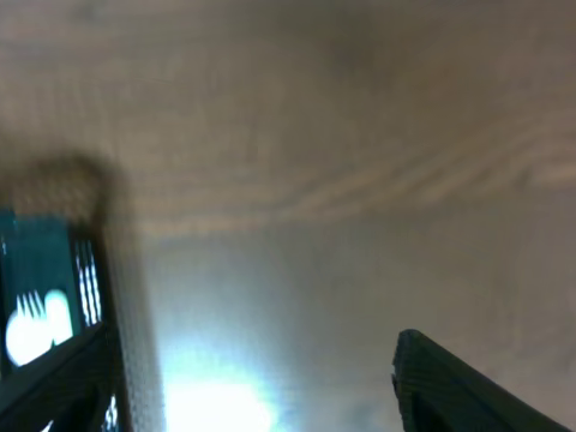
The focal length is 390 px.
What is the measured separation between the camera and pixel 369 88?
0.39 m

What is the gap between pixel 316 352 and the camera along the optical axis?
0.38 meters

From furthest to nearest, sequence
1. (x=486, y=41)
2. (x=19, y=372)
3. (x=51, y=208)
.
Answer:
1. (x=486, y=41)
2. (x=51, y=208)
3. (x=19, y=372)

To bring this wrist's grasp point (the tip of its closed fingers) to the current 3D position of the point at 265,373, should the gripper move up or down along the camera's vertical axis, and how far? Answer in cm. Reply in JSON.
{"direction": "down", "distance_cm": 11.8}

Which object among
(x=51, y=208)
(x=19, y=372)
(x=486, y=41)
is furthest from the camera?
(x=486, y=41)

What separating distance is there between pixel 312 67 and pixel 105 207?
0.818 ft

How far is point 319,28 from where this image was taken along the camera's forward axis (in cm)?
39.0

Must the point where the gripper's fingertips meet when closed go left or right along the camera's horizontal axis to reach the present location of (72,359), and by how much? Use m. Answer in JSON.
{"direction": "left", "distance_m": 0.032}

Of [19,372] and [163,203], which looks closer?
[19,372]

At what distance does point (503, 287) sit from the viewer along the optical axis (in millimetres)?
388

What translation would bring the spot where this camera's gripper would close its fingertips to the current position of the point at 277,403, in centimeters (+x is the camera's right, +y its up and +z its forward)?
(-0.2, -14.7, 28.2)

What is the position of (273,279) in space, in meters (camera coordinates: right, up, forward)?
(-0.015, -0.061, 0.380)

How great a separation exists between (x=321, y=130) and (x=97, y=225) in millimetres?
241

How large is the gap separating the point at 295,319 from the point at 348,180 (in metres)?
0.14

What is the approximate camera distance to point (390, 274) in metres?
0.39

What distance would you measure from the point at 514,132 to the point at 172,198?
1.114ft

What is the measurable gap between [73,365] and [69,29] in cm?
42.3

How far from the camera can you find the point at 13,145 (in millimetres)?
373

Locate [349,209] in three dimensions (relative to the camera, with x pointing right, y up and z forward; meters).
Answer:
(0.059, 0.006, 0.385)

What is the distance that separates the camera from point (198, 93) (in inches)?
15.08

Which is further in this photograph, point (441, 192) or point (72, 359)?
point (441, 192)

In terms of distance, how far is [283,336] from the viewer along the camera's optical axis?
0.38 meters

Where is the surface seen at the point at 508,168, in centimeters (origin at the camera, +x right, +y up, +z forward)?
(21.1, 4.6, 39.3)

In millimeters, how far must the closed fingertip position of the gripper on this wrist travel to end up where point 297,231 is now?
289

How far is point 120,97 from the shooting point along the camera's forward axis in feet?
1.25

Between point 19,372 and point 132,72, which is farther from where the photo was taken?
point 132,72

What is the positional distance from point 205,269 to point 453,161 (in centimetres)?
26.2
